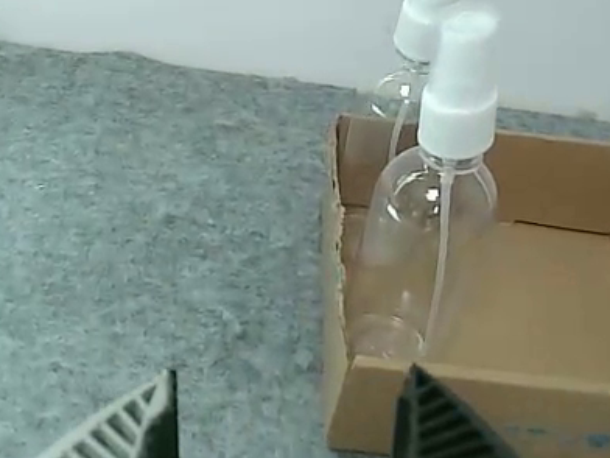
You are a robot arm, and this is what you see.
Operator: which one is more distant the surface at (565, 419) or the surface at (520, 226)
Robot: It would be the surface at (520, 226).
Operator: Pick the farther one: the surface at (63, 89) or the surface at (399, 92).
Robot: I think the surface at (63, 89).
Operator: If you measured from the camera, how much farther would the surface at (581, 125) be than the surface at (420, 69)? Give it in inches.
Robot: Around 7.9 inches, I think.
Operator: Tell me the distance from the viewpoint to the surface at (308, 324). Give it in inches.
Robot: The depth is 12.4 inches.
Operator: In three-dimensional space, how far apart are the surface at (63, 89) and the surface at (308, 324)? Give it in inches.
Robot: Looks like 9.2 inches.
